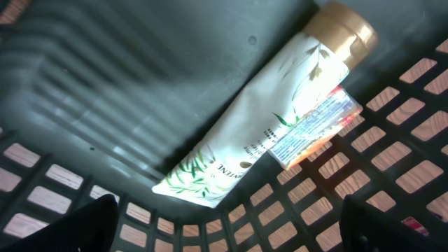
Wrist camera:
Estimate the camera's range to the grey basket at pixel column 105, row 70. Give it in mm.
174 mm
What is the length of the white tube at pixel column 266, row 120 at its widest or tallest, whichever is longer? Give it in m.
0.210 m
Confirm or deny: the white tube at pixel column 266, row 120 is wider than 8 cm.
no
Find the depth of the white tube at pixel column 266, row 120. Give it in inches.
6.9 in
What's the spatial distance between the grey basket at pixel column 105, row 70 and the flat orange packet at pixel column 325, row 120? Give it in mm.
176 mm
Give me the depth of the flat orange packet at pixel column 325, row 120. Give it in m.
0.180 m
